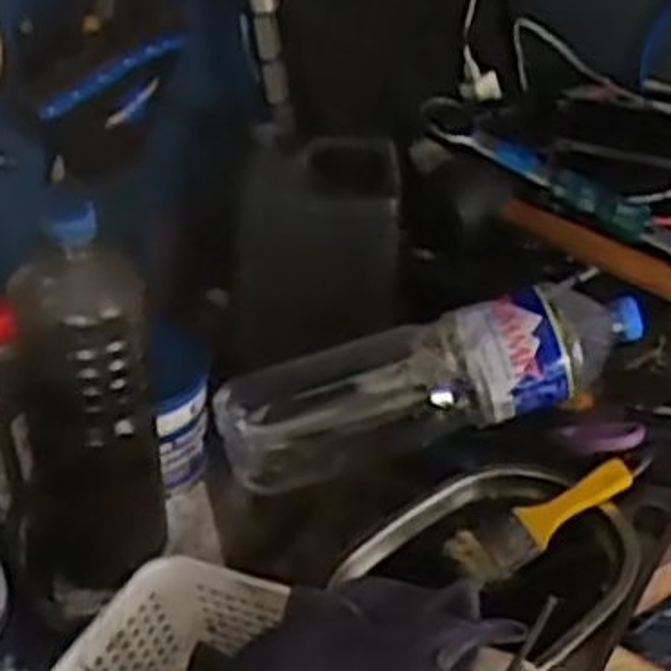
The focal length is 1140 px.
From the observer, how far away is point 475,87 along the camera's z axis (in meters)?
1.085

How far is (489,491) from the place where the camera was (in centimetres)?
80.2

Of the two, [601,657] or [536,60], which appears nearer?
[601,657]

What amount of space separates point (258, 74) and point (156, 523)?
34.2 cm

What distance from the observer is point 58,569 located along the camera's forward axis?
0.750m

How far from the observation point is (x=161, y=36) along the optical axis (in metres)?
0.752

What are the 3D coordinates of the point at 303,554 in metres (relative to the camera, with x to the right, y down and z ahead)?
(-0.023, 0.159, 0.826)

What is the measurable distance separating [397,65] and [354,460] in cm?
38.3

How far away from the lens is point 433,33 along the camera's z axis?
1.036 meters

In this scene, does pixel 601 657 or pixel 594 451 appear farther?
pixel 594 451

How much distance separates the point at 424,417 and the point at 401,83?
35.7cm

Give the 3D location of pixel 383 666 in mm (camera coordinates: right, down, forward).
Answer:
(24, 167, 569)

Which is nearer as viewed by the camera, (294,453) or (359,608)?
(359,608)

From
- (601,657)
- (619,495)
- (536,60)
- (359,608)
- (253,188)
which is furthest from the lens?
(536,60)

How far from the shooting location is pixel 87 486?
0.712 m

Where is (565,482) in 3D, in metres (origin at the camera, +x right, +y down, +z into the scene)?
(0.164, 0.105, 0.799)

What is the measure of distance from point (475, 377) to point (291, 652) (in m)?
0.275

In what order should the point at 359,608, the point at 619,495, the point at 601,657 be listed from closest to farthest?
the point at 359,608
the point at 601,657
the point at 619,495

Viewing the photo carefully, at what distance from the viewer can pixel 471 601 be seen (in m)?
0.605

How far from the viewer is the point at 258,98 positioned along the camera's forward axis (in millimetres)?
861

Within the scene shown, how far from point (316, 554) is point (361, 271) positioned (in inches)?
8.96

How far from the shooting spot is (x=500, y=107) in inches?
42.89

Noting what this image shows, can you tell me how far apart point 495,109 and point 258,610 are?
1.988ft
